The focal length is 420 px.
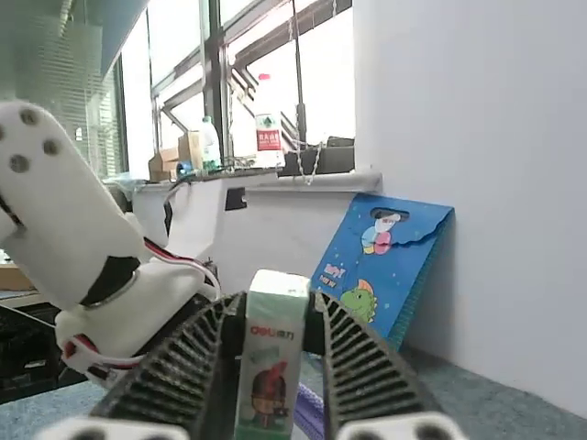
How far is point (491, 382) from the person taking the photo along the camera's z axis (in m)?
0.494

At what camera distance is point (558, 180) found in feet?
1.401

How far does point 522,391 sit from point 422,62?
1.381 ft

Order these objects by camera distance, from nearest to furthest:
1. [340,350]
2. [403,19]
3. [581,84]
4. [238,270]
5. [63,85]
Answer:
[340,350] < [581,84] < [403,19] < [238,270] < [63,85]

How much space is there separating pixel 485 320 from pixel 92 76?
257.4 cm

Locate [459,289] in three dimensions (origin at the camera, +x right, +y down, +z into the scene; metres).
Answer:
(0.219, 0.094, 0.537)

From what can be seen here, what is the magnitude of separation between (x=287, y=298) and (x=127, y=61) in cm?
269.8

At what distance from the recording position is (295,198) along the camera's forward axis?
843 mm

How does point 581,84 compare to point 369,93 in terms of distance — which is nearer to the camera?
point 581,84

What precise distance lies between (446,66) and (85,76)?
2.446m

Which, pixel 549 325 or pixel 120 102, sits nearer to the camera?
pixel 549 325

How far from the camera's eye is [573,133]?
0.411m

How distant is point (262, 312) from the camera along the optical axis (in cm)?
11.9

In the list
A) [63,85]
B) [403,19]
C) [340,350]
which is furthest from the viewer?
[63,85]

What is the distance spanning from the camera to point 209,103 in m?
1.456

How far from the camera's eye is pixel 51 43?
237.8cm

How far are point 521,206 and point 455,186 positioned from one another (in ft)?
0.279

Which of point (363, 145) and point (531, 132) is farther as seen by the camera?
point (363, 145)

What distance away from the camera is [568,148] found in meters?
0.416

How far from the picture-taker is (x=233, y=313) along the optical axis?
11.4cm

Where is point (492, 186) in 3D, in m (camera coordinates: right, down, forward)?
(0.237, -0.034, 0.487)

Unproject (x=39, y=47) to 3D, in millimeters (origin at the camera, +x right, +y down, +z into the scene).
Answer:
(-1407, -953, 2354)

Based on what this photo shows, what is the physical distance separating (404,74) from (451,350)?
38.2 cm
